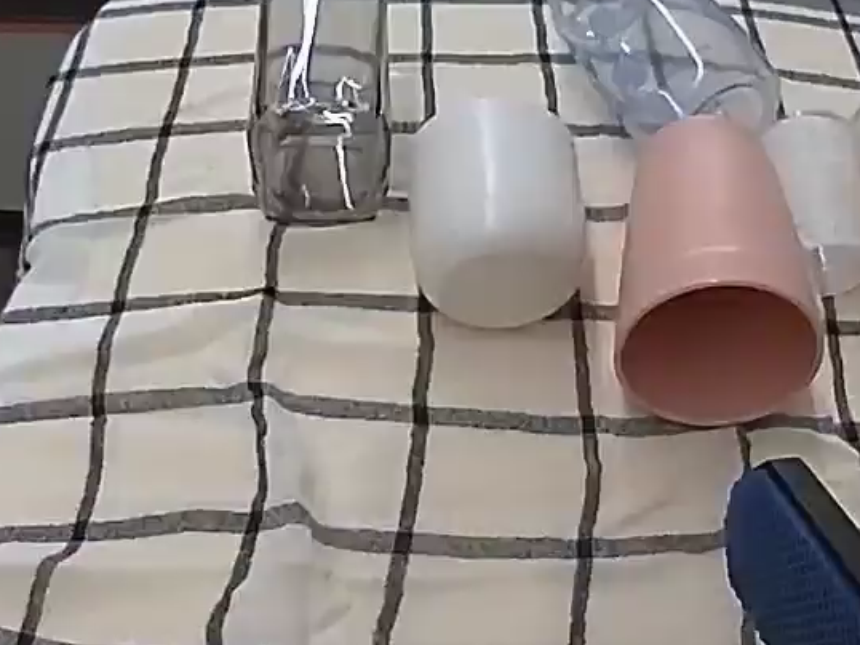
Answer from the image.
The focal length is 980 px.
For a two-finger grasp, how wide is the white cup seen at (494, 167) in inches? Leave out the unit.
2.4
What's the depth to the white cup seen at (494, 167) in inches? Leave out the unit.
13.8
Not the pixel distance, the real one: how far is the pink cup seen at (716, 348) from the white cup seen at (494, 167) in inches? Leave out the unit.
4.2
